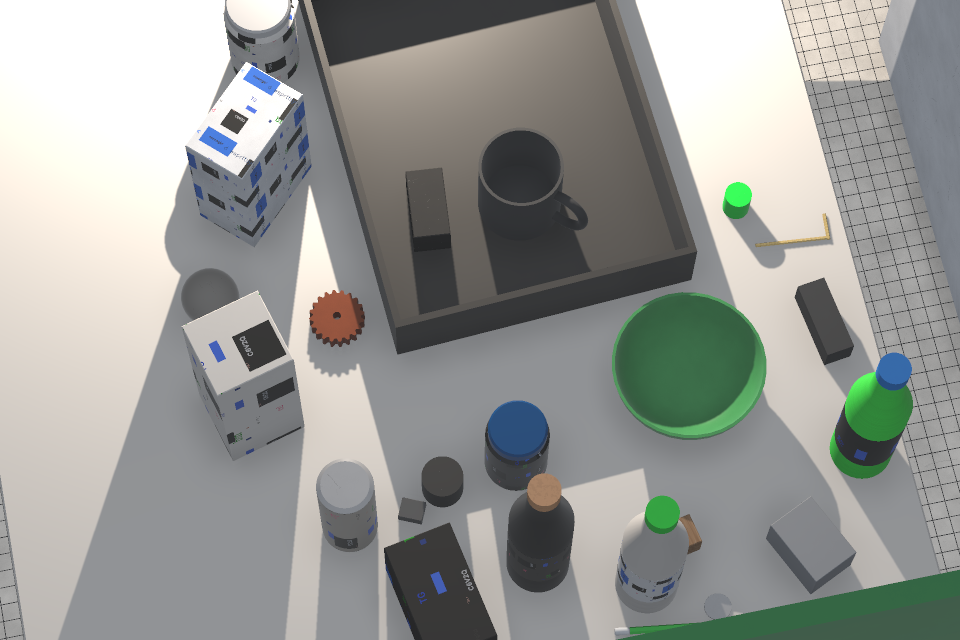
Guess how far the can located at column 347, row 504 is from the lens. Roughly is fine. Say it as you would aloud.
two hundred fifty-six centimetres
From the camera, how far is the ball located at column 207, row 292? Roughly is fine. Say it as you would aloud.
two hundred seventy-two centimetres
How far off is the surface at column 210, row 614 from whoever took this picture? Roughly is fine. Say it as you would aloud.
two hundred sixty-six centimetres
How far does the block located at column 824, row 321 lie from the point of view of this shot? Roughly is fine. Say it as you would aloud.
two hundred seventy-four centimetres
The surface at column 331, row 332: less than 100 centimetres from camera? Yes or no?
no
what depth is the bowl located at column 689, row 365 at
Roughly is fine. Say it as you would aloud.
two hundred seventy-five centimetres
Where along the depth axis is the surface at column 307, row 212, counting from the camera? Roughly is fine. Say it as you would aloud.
two hundred eighty-one centimetres
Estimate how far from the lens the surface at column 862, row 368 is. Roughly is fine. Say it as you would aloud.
two hundred seventy-six centimetres
